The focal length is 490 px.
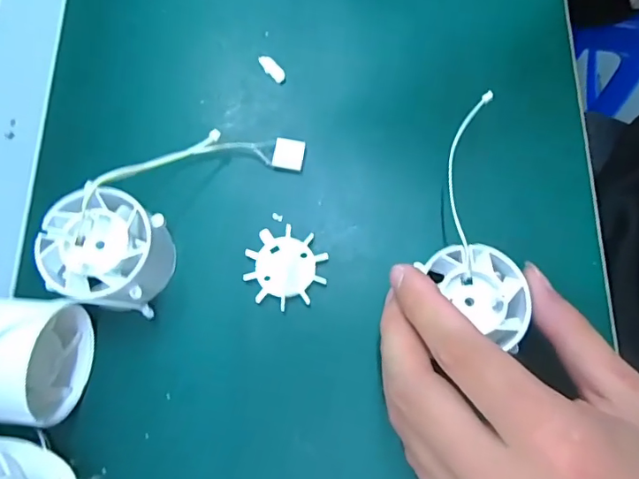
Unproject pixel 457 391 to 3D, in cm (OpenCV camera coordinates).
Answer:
(5.2, 5.7, 18.3)

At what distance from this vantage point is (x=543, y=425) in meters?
0.16

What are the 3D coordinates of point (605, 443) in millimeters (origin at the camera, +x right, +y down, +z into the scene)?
(96, 68, 161)

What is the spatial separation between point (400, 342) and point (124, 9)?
0.825ft

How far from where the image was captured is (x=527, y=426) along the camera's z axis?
16.1cm

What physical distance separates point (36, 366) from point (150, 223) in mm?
76

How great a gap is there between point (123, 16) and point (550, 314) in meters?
0.28

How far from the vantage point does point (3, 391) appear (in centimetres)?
19.9

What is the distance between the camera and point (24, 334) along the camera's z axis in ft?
0.66

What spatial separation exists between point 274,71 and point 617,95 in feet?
2.30

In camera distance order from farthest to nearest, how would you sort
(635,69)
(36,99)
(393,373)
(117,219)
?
(635,69) > (36,99) > (117,219) > (393,373)

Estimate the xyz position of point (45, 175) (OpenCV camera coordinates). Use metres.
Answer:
(-0.147, -0.035, 0.273)

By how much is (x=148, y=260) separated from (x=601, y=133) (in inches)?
18.27

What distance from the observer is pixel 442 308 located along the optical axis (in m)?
0.19

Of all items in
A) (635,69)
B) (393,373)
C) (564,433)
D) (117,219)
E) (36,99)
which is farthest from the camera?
(635,69)

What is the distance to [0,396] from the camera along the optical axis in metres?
0.20

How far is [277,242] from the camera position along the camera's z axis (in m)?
0.25

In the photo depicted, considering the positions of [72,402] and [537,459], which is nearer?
[537,459]

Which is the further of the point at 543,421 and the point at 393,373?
the point at 393,373

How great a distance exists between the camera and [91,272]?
21.9cm

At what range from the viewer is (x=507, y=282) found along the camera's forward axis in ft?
0.70

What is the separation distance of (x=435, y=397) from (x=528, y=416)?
3.4 centimetres
